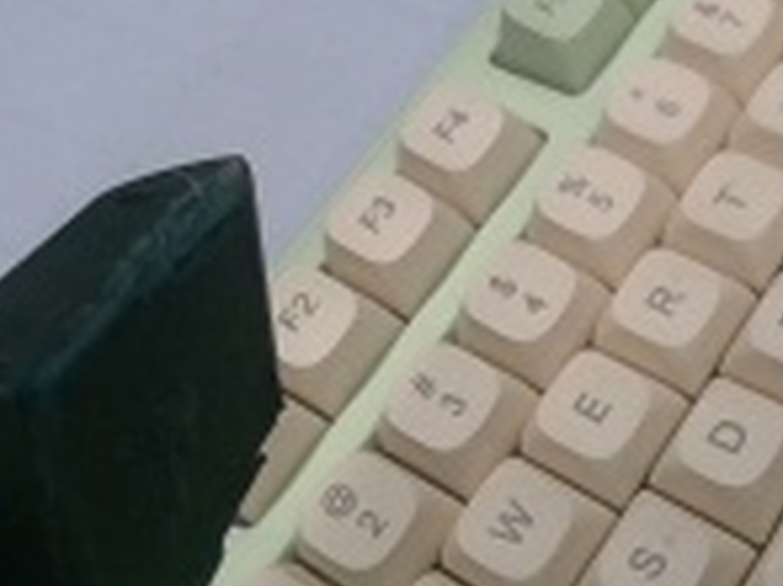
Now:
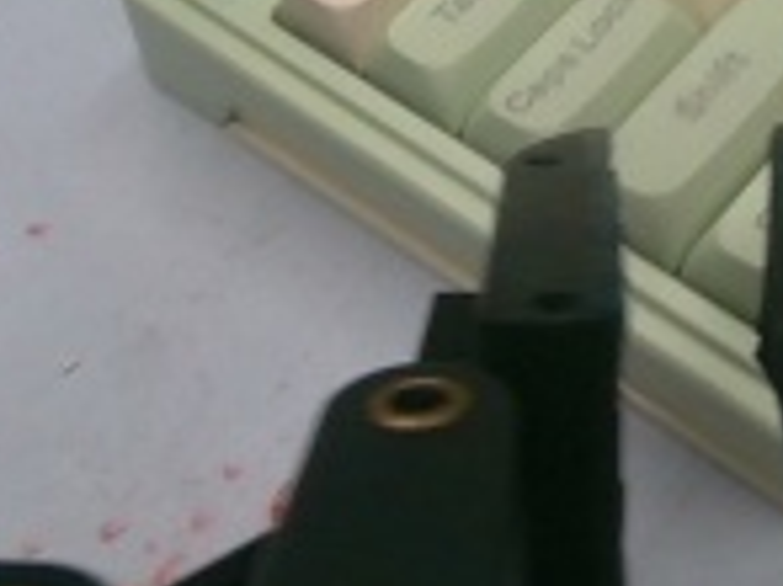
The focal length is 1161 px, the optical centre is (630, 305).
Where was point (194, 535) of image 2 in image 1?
out of view
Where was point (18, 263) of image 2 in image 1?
out of view
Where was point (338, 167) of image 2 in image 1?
out of view
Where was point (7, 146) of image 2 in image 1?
out of view
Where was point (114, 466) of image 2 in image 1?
out of view
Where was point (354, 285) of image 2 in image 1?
out of view
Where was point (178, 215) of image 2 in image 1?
out of view
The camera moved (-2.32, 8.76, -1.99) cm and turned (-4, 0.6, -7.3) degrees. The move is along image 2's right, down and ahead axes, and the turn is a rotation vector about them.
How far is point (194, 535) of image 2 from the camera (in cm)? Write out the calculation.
Match in image 1: out of view, so can't triangulate
Estimated depth ≈ 16.2 cm
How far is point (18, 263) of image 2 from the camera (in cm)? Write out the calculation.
Match in image 1: out of view, so can't triangulate
Estimated depth ≈ 19.4 cm
